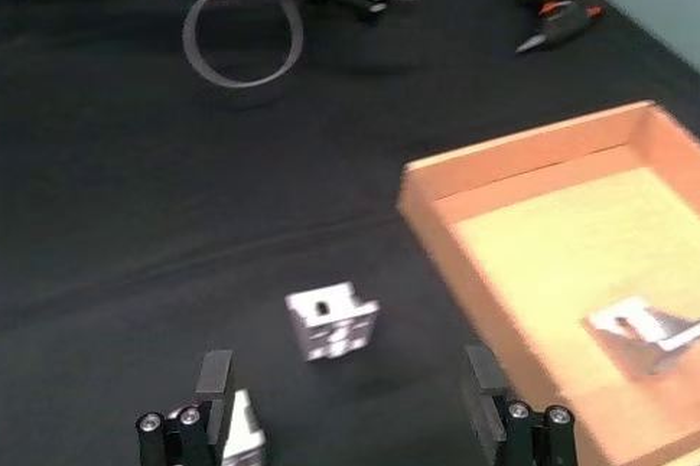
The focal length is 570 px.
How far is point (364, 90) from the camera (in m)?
0.463
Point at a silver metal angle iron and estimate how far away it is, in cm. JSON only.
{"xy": [332, 321], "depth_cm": 27.6}
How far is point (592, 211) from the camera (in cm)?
38.7
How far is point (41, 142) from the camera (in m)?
0.403
